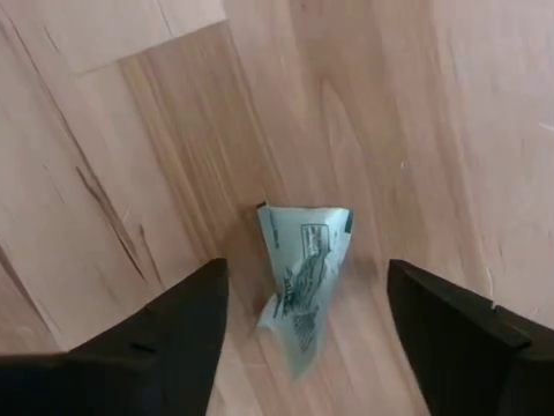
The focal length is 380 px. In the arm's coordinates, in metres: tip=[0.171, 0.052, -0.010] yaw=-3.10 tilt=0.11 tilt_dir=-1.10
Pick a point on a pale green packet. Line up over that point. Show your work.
Pale green packet: at (306, 231)
Where the gripper would land: (312, 260)
Gap right in the picture ≈ -0.002 m
Gap up in the picture ≈ 0.009 m
Picture right, in the arm's axes = (cos(yaw), sin(yaw)) = (cos(-3.10), sin(-3.10)) = (-0.999, -0.042)
Picture up, in the arm's axes = (-sin(yaw), cos(yaw)) = (0.042, -0.999)
Move = gap right × picture right + gap up × picture up = -0.002 × (-0.999, -0.042) + 0.009 × (0.042, -0.999) = (0.002, -0.009) m
Target = tip + move = (0.171, 0.052) + (0.002, -0.009) = (0.173, 0.043) m
Length of the move = √(0.002² + (-0.009)²) = 0.009 m
Lined up before the move (within 0.02 m)? 0.009 < 0.02, so yes
